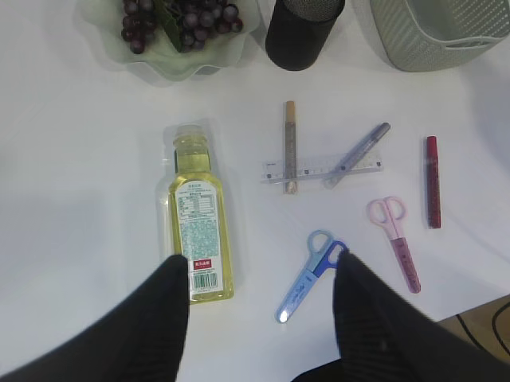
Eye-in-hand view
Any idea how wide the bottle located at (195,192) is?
5.6cm
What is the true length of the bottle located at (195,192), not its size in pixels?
19.9cm
